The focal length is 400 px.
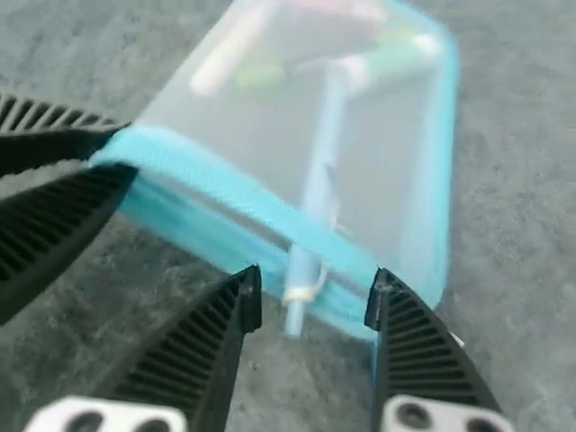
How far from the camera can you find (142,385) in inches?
3.17

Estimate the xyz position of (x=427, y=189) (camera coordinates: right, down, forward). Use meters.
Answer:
(0.072, -0.015, 0.226)

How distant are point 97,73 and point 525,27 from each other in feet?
0.942

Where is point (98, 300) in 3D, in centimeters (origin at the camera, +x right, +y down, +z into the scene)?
(-9.4, 4.0, 19.4)

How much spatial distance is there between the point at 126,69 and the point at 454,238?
0.688 ft

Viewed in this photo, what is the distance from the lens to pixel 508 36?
0.286m

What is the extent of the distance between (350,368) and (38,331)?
14.9 cm

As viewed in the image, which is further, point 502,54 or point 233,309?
point 502,54

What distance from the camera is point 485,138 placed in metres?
0.260

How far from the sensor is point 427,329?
10.1 cm

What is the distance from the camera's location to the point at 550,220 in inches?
9.93

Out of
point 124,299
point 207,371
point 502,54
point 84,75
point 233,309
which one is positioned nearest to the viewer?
point 207,371

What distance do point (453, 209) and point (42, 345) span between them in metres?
0.225

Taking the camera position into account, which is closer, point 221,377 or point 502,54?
point 221,377

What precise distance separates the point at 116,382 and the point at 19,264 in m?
0.041

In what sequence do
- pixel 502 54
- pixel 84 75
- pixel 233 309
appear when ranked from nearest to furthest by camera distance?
pixel 233 309 → pixel 84 75 → pixel 502 54

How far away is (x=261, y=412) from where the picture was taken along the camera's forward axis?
0.194 m

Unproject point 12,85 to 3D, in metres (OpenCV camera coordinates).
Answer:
(-0.149, -0.068, 0.212)

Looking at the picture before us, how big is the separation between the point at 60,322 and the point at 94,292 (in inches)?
0.74

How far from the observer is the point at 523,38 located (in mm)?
288

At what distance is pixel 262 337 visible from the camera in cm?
20.2

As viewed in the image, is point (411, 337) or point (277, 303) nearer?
point (411, 337)

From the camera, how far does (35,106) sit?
0.127 m
